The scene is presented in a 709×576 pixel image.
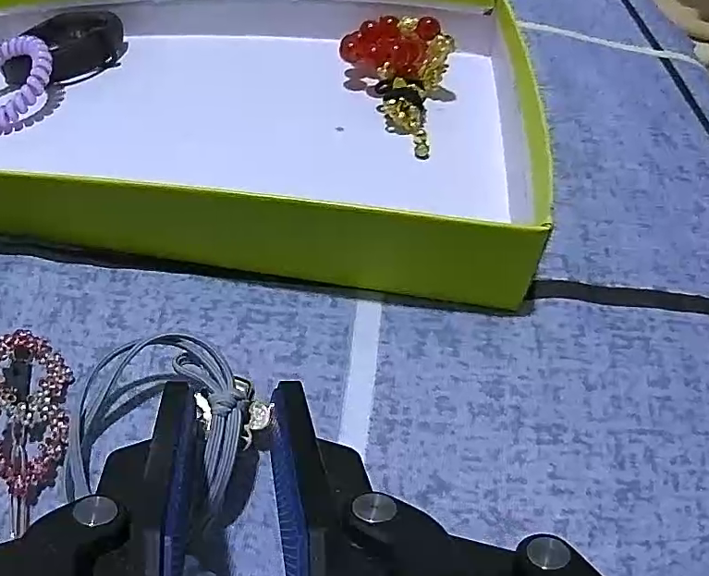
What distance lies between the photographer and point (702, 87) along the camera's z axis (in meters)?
0.244

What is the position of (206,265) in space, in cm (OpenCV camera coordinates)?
(-4.3, -0.6, 16.2)

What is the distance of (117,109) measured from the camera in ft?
0.697

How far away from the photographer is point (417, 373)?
14.5 cm

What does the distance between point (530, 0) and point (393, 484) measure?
0.278 meters

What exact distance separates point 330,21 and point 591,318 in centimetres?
17.6

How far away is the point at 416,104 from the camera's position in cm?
20.2

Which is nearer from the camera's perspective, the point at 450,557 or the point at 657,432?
the point at 450,557

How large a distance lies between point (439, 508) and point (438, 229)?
0.213 ft

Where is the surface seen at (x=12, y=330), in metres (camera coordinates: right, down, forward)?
(-0.099, 0.014, 0.144)

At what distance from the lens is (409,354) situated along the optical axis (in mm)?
148

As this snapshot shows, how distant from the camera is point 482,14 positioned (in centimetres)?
23.1

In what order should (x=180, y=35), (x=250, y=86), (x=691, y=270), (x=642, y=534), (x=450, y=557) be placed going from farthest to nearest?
(x=180, y=35)
(x=250, y=86)
(x=691, y=270)
(x=642, y=534)
(x=450, y=557)

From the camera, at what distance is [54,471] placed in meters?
0.121

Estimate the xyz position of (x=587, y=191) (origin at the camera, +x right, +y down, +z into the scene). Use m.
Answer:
(0.084, -0.032, 0.189)

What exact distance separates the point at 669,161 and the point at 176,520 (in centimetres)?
21.7

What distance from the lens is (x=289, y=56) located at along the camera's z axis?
239 millimetres

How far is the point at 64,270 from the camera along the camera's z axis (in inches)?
6.23

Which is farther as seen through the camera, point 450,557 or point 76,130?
point 76,130

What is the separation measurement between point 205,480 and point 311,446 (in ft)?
0.112

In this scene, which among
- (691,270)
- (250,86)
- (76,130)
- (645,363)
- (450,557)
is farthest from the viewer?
(250,86)

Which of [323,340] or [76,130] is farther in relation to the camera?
[76,130]

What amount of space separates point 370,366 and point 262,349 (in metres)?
0.029
